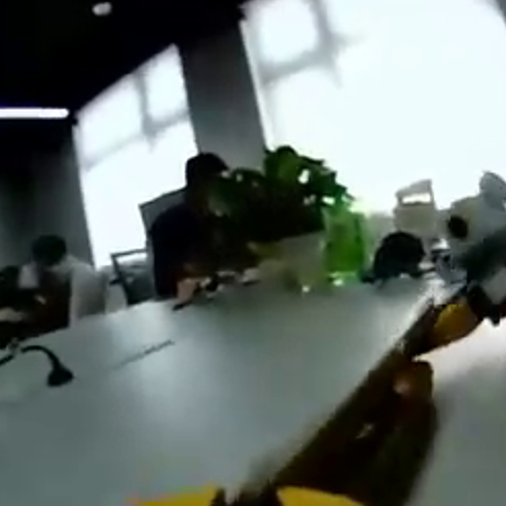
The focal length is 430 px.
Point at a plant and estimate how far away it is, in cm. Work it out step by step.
Position in the image: (274, 202)
Endpoints: (230, 222), (333, 171)
Span in the image = √((333 - 230)² + (222 - 171)²) = 115 px
Actual span ≈ 29.3 cm
Depth = focal length · actual span / span in the image = 430 · 29.3 / 115 = 109.6 cm
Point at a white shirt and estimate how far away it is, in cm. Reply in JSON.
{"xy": [87, 288], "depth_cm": 272.2}
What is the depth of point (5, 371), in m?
0.699
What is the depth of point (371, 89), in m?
2.390
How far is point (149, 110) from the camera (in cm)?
354.5
